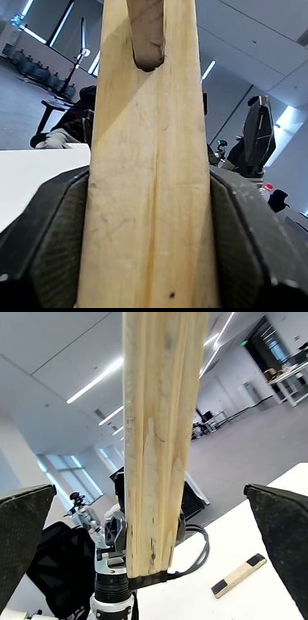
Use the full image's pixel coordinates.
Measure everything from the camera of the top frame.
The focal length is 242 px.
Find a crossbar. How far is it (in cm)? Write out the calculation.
Location: (142, 12)
Endpoints: (128, 13), (163, 13)
Span in the image = 163 − 128 = 35 px
Real span ≈ 1.1 cm
Distance = focal length × real span / span in the image = 242 × 1.1 / 35 = 7.6 cm
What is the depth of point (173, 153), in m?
0.080
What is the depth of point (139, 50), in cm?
8.8
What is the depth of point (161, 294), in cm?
6.5
